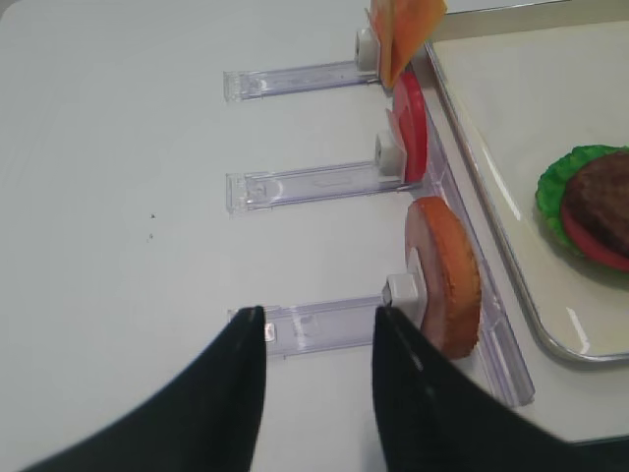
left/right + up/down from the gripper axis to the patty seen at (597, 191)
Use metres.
right by 0.193 metres and down by 0.036 metres
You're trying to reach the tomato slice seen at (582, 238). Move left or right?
right
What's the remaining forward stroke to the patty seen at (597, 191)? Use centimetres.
21.0 centimetres
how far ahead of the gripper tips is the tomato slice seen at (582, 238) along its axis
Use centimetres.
19.2 centimetres
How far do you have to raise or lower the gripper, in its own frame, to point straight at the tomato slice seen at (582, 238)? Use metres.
down by 0.064 metres
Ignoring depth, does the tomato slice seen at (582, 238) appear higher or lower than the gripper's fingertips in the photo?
higher
